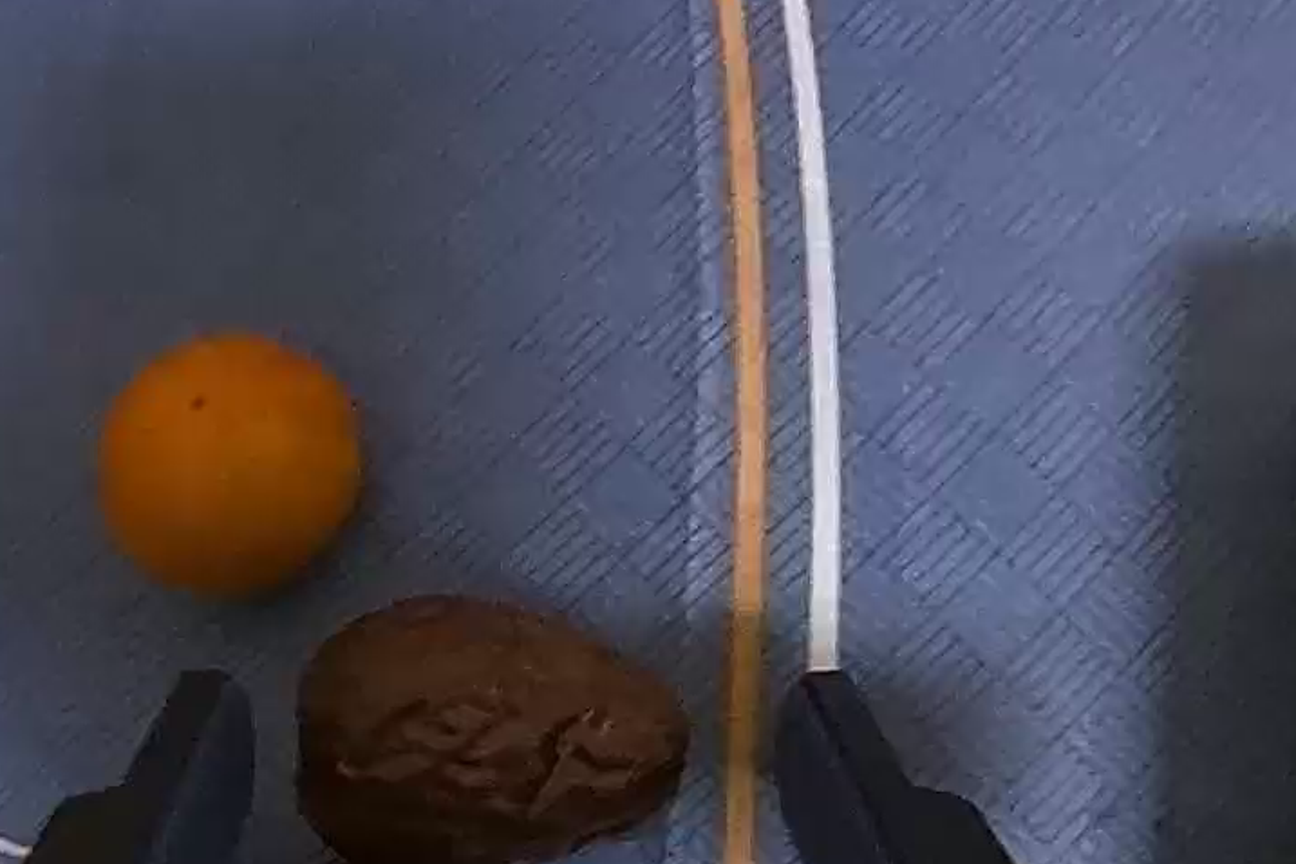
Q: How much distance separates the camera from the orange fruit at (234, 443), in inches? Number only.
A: 5
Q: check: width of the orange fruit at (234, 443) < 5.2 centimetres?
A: Yes.
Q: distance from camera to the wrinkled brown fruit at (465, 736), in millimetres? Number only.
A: 116
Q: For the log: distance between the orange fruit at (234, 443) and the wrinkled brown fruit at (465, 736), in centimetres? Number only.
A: 5
